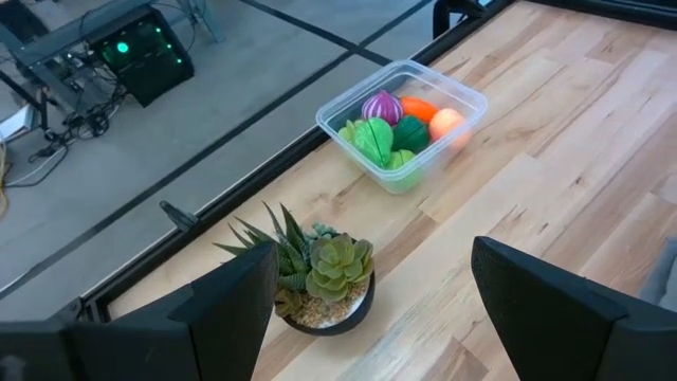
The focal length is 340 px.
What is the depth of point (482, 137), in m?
0.467
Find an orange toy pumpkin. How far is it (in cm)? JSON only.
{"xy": [417, 107], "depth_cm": 47.2}
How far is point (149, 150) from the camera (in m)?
2.160
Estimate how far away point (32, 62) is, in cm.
229.6
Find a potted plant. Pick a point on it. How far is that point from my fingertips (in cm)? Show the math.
Where the fingertips would meet: pixel (373, 254), depth: about 11.0 cm
Potted plant: pixel (325, 268), depth: about 31.5 cm
Forward = object depth - fingertip depth = 31.5 - 11.0 = 20.5 cm
Right of the fingertips: about -2.5 cm
Down from the fingertips: about 4.9 cm
Total distance = sqrt(forward^2 + right^2 + down^2) = sqrt(20.5^2 + (-2.5)^2 + 4.9^2) = 21.2 cm
